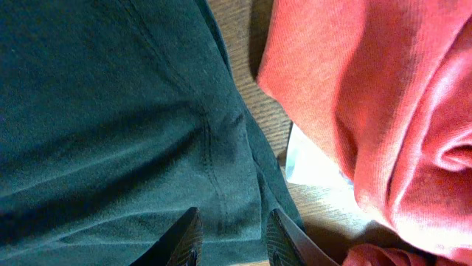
### How far is the white sheet located at column 310, row 166 from where the fingertips are? Answer in a sentence.
The distance from the fingertips to the white sheet located at column 310, row 166 is 6cm.

### Tell me the sideways offset of the red knitted garment located at column 369, row 97 relative to the end effector. Answer in a sentence.
The lateral shift required before the jaws line up with the red knitted garment located at column 369, row 97 is 5cm right.

### What forward advance puts the fingertips level with the red knitted garment located at column 369, row 97? Answer in a sentence.
Depth-wise, along the approach, the red knitted garment located at column 369, row 97 lies in front of the fingers by 2cm.

### Tell me whether the red knitted garment located at column 369, row 97 is above or below the gripper axis in the wrist view, and how far. Answer in a sentence.
The gripper's vertical error to the red knitted garment located at column 369, row 97, expressed in its own frame, is 4cm up.

